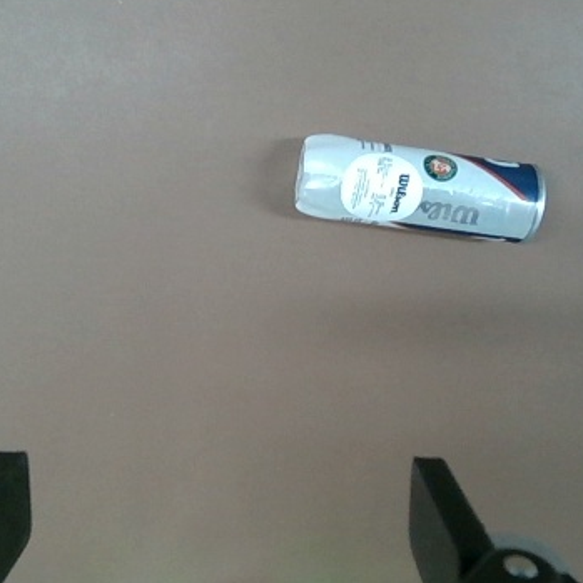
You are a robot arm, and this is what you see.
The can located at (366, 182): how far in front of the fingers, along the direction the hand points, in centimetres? 40.0
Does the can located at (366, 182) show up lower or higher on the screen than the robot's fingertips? higher
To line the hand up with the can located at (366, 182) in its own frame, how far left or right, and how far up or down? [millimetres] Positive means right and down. [99, -84]
